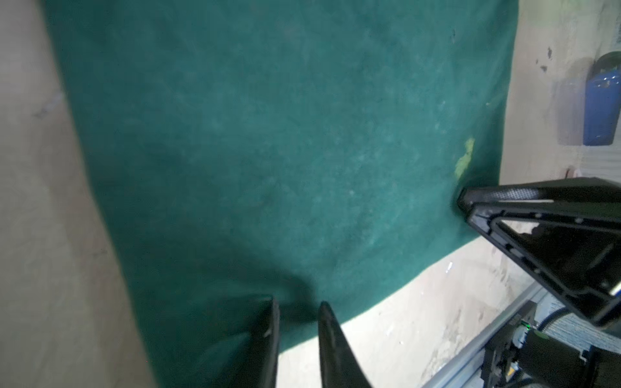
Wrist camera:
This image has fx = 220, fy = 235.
[INFO] distance camera to the surface at x=380, y=306 (millimeters): 139
[INFO] camera depth of the surface at x=399, y=296 (millimeters): 150
[INFO] range to the surface at x=300, y=185 (millimeters): 89
[INFO] the surface at x=318, y=118 depth from viewpoint (millimeters): 87
